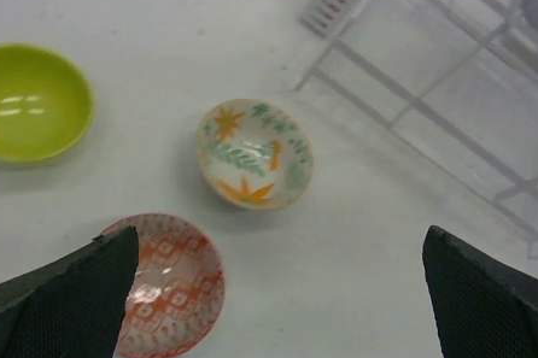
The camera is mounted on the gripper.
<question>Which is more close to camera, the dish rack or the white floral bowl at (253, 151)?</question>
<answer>white floral bowl</answer>
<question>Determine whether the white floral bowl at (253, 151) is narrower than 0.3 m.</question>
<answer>yes</answer>
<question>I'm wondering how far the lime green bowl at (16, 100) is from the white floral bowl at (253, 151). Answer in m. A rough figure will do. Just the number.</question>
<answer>0.23</answer>
